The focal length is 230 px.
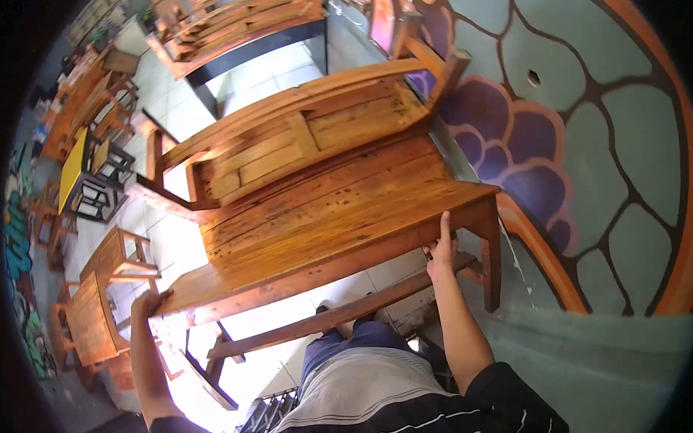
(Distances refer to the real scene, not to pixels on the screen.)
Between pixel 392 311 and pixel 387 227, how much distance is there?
1.139m

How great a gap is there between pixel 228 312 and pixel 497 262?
702mm

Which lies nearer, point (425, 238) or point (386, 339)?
point (425, 238)

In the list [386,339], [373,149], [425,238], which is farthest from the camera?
[373,149]

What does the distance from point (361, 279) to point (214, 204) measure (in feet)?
3.403

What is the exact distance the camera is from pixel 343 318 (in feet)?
1.986

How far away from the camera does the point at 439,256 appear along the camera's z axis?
1.486 ft

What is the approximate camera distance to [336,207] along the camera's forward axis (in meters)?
0.802

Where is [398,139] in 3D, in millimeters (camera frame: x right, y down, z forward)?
(201, -301, 850)

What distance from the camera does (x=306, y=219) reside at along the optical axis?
0.782m

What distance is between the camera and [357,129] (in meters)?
0.836

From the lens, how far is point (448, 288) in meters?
0.419

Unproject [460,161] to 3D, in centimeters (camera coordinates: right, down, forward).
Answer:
(43.7, -21.7, 79.7)

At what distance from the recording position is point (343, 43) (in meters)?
1.164

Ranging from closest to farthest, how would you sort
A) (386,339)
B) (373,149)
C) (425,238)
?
1. (425,238)
2. (386,339)
3. (373,149)

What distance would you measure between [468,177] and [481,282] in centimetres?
41.1

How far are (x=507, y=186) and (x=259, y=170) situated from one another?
0.876 meters

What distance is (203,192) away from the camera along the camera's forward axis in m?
0.784

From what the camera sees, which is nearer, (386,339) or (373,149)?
(386,339)

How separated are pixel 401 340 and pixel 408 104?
91.9 centimetres

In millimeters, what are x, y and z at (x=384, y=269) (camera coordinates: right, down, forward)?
(241, 334, 1436)

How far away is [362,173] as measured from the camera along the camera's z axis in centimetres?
83.2
